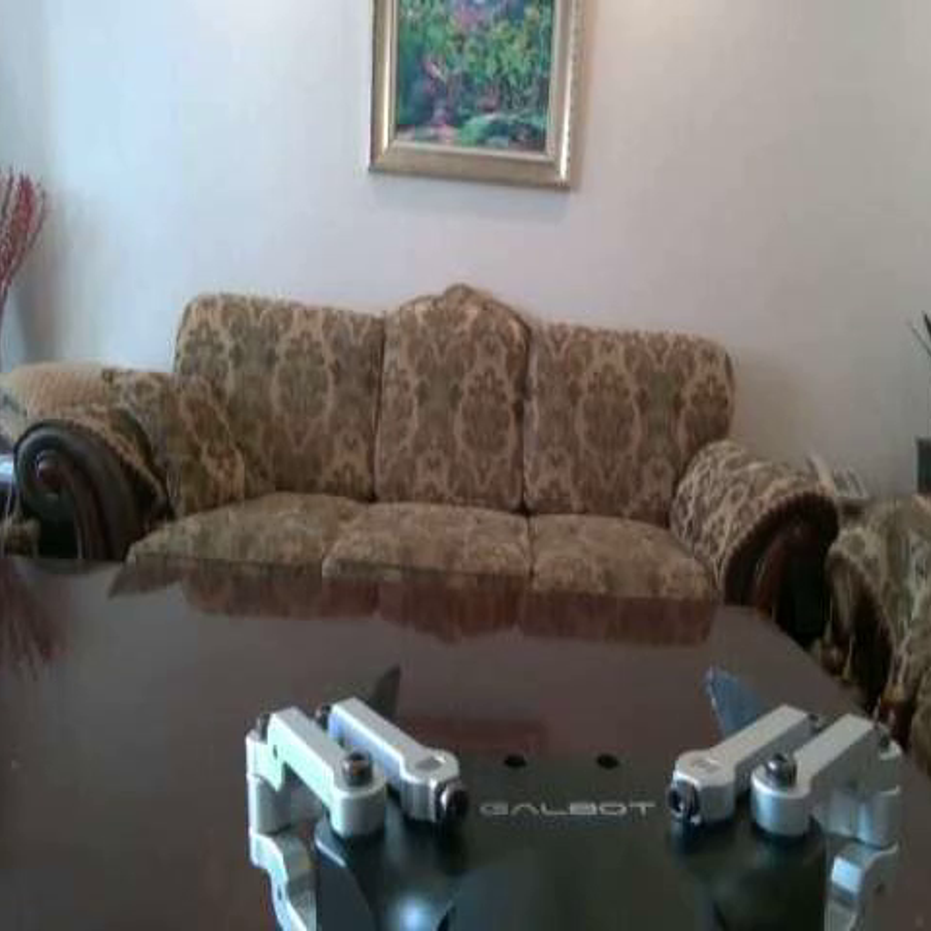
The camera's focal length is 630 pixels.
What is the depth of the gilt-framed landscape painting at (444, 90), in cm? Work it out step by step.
Actual size ≈ 78.2 cm
Edges: (375, 89), (574, 94)
Size in the image = sqrt((574 - 375)^2 + (94 - 89)^2) = 199 px
Depth = focal length * actual size / size in the image = 630 * 78.2 / 199 = 247.6 cm
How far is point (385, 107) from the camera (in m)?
2.469
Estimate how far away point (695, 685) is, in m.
1.006
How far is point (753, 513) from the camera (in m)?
1.710
